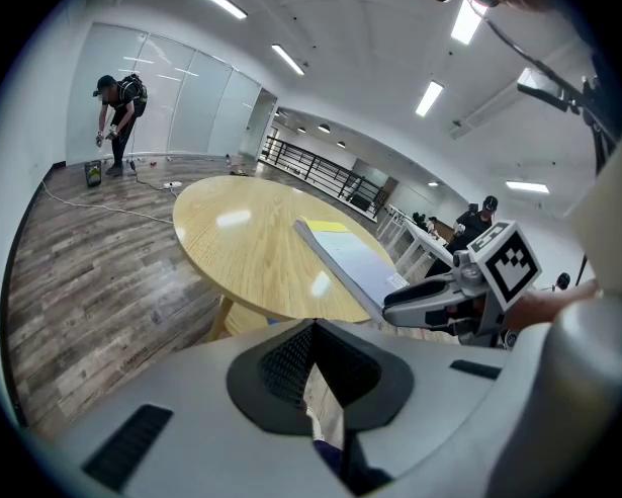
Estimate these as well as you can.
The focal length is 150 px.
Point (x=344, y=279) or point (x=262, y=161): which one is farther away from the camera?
point (x=262, y=161)

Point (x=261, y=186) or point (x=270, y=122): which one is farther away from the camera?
point (x=270, y=122)

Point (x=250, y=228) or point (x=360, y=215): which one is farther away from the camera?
point (x=360, y=215)

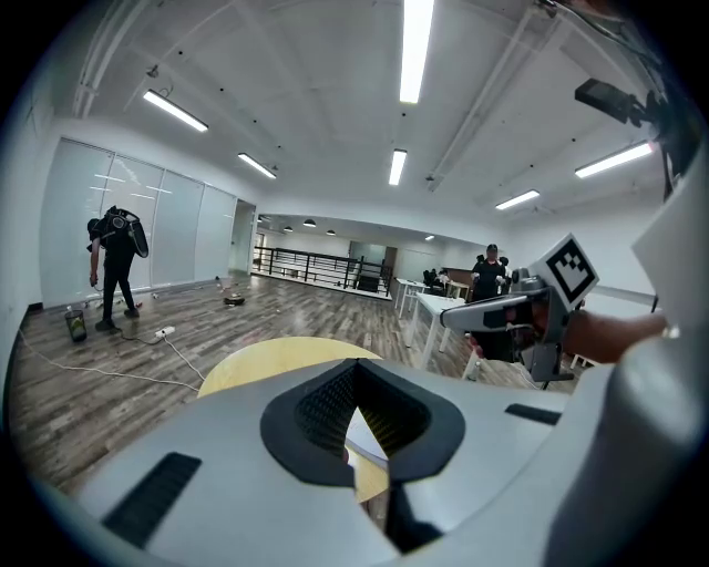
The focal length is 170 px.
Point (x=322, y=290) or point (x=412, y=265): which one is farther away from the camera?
point (x=412, y=265)

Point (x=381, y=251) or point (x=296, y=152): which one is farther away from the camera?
point (x=381, y=251)

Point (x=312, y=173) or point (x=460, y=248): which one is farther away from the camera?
point (x=460, y=248)

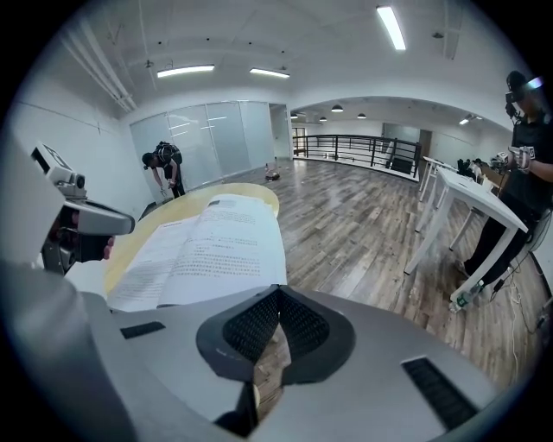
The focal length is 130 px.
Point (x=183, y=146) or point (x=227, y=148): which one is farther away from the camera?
point (x=227, y=148)

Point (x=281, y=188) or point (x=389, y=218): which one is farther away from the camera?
point (x=281, y=188)

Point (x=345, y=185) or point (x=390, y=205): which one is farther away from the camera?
point (x=345, y=185)

